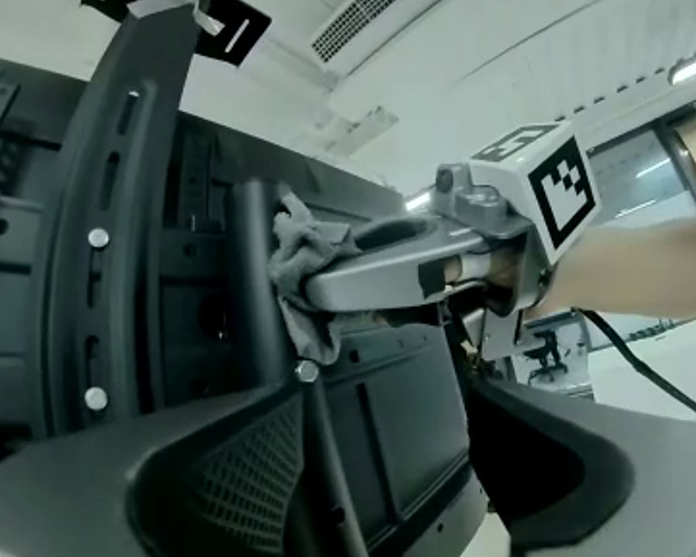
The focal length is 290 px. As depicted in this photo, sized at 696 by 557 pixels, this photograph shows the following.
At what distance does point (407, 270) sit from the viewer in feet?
0.473

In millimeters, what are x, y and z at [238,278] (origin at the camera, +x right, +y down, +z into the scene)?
(-72, 1, 188)

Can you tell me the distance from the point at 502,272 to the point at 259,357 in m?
0.153

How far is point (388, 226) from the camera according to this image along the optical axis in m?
0.203

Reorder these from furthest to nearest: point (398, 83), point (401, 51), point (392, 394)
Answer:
point (398, 83), point (401, 51), point (392, 394)

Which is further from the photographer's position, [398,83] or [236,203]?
[398,83]

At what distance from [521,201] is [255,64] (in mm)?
1818

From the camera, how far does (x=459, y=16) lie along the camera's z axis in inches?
37.26

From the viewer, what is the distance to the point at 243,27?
0.327m

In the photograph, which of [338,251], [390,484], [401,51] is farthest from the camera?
[401,51]

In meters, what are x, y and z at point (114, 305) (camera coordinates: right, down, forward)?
(-0.136, 0.018, 0.150)

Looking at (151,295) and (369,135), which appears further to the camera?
(369,135)

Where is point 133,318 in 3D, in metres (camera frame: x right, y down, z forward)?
(-0.126, 0.026, 0.156)

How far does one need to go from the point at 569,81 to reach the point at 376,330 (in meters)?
2.926

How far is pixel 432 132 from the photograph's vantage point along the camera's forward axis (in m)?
2.329

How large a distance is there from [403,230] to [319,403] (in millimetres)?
128

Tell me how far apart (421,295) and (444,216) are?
0.063m

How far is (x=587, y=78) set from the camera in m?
1.677

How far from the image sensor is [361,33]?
1.032 meters

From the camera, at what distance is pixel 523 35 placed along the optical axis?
1.037 meters

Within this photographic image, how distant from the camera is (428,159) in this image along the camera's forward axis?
2.794 m

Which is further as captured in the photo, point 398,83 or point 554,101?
point 554,101

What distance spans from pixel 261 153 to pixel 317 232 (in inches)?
12.53
